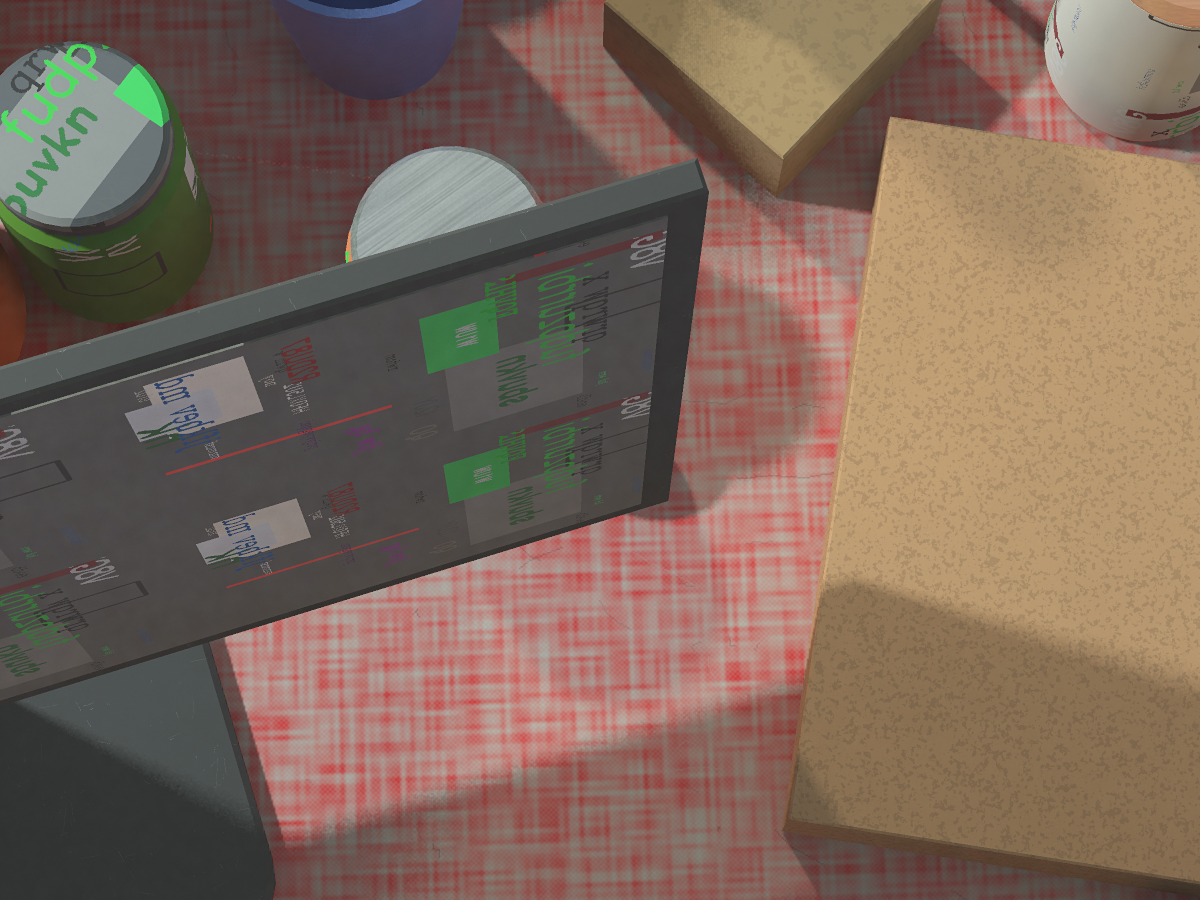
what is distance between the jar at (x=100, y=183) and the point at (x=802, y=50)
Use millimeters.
237 mm.
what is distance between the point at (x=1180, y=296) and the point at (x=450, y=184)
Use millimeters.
242 mm.
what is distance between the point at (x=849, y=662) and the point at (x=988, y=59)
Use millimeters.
222 mm.
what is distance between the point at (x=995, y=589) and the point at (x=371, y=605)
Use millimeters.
203 mm.
